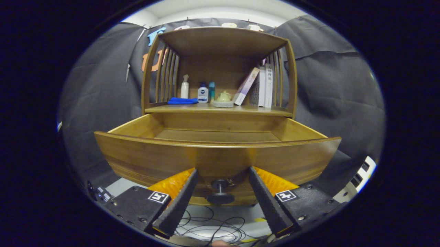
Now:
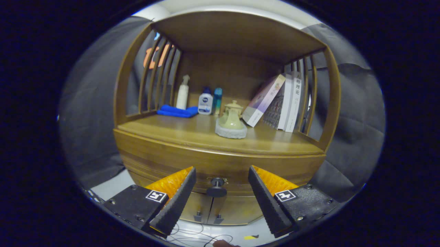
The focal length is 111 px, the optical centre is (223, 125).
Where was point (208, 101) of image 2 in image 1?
[205, 92]
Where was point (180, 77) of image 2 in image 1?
[181, 77]
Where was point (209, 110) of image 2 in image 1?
[206, 99]
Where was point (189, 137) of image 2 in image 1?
[199, 108]
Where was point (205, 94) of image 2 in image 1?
[201, 87]
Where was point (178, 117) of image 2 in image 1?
[184, 104]
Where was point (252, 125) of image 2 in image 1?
[239, 104]
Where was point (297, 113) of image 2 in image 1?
[272, 93]
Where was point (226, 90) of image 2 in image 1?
[218, 83]
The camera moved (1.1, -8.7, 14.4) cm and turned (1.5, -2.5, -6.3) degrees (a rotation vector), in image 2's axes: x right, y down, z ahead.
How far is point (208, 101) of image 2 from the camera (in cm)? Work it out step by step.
Same point in image 1: (205, 92)
Lens distortion: too large to triangulate
Depth by eye ≈ 46.0 cm
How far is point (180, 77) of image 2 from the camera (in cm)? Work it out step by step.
Same point in image 1: (181, 77)
Lens distortion: too large to triangulate
Depth by eye ≈ 46.3 cm
